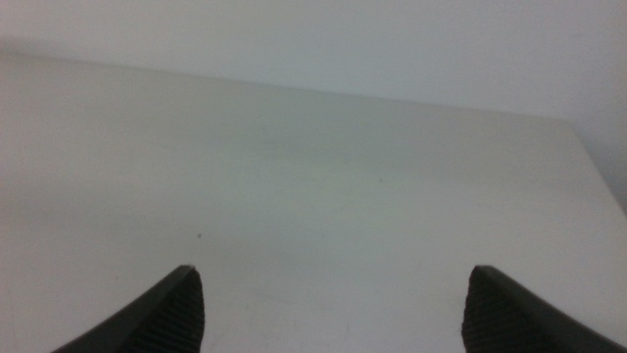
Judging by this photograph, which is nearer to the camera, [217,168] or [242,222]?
[242,222]

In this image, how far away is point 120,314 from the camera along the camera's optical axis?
90mm

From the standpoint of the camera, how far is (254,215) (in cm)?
38.3

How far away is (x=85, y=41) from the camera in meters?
0.667

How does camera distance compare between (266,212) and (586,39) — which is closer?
(266,212)

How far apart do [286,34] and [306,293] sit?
40.4 cm

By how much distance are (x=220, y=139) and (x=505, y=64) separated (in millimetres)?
376

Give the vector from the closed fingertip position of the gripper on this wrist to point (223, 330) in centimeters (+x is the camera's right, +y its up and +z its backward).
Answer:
(-6.0, -6.3, -15.9)

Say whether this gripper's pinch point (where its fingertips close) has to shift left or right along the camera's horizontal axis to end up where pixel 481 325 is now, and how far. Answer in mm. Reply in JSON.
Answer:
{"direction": "right", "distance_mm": 35}

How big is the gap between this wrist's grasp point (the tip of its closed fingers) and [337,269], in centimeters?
21.4

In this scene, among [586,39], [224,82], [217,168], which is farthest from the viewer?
[224,82]

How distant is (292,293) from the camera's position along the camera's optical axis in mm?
307

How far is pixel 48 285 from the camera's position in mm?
304

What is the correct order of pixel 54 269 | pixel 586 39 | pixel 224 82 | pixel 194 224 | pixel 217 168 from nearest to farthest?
1. pixel 54 269
2. pixel 194 224
3. pixel 217 168
4. pixel 586 39
5. pixel 224 82

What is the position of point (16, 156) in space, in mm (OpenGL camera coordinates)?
(-294, 23, -448)

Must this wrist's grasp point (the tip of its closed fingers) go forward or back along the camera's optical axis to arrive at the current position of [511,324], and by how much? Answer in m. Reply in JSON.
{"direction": "back", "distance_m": 0.025}

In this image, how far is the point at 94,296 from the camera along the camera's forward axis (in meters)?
0.298

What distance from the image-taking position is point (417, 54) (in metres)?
0.587

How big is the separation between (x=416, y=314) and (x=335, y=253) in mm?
77

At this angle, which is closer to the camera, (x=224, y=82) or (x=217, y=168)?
(x=217, y=168)

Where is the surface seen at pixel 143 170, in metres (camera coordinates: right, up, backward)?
(-0.161, 0.009, -0.436)

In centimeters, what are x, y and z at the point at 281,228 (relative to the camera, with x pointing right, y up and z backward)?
(-2.1, -4.2, -36.8)

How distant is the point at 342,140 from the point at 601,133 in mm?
371

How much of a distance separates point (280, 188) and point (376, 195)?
0.298 ft

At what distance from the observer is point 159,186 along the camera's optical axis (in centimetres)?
41.3

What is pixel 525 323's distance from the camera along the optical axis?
0.290 feet

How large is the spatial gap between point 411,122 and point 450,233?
0.223 m
